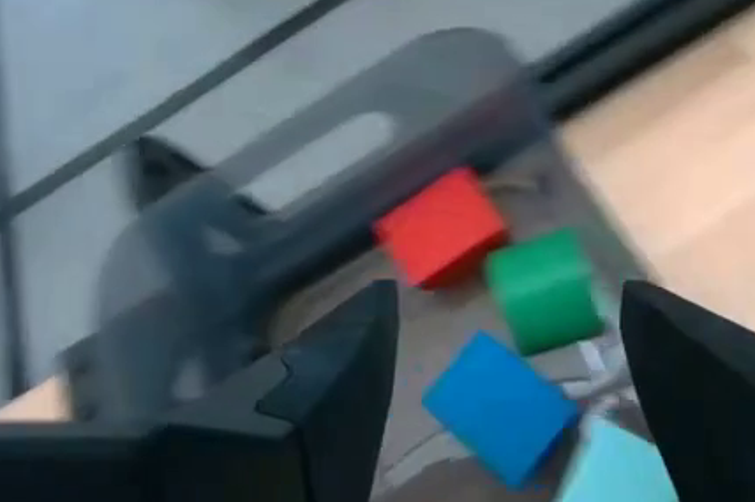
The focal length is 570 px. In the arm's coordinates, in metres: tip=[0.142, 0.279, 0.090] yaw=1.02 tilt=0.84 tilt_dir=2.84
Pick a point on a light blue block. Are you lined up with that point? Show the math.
Light blue block: pixel (503, 409)
Spot straight below the gripper: (552, 378)
Error right in the image ≈ -0.016 m
Error up in the image ≈ -0.009 m
Image right, in the arm's axes = (cos(yaw), sin(yaw)) = (cos(1.02), sin(1.02)) = (0.523, 0.852)
Image up, in the arm's axes = (-sin(yaw), cos(yaw)) = (-0.852, 0.523)
Move = error right * image right + error up * image up = -0.016 * (0.523, 0.852) + (-0.009) * (-0.852, 0.523) = (-0.001, -0.018) m
New position = tip + move = (0.142, 0.279) + (-0.001, -0.018) = (0.141, 0.261) m
Distance to move = sqrt((-0.001)^2 + (-0.018)^2) = 0.018 m
Lined up (within 0.02 m)? 0.018 < 0.02, so yes
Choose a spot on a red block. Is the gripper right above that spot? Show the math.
Red block: pixel (440, 233)
Spot straight below the gripper: (552, 378)
Error right in the image ≈ -0.036 m
Error up in the image ≈ 0.052 m
Image right, in the arm's axes = (cos(yaw), sin(yaw)) = (cos(1.02), sin(1.02)) = (0.523, 0.852)
Image up, in the arm's axes = (-sin(yaw), cos(yaw)) = (-0.852, 0.523)
Move = error right * image right + error up * image up = -0.036 * (0.523, 0.852) + 0.052 * (-0.852, 0.523) = (-0.063, -0.003) m
New position = tip + move = (0.142, 0.279) + (-0.063, -0.003) = (0.079, 0.276) m
Distance to move = sqrt((-0.063)^2 + (-0.003)^2) = 0.063 m
Lined up (within 0.02 m)? 0.063 >= 0.02, so no
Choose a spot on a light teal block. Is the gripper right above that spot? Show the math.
Light teal block: pixel (616, 494)
Spot straight below the gripper: (552, 378)
Error right in the image ≈ 0.015 m
Error up in the image ≈ -0.032 m
Image right, in the arm's axes = (cos(yaw), sin(yaw)) = (cos(1.02), sin(1.02)) = (0.523, 0.852)
Image up, in the arm's axes = (-sin(yaw), cos(yaw)) = (-0.852, 0.523)
Move = error right * image right + error up * image up = 0.015 * (0.523, 0.852) + (-0.032) * (-0.852, 0.523) = (0.035, -0.004) m
New position = tip + move = (0.142, 0.279) + (0.035, -0.004) = (0.177, 0.275) m
Distance to move = sqrt(0.035^2 + (-0.004)^2) = 0.035 m
Lined up (within 0.02 m)? 0.035 >= 0.02, so no
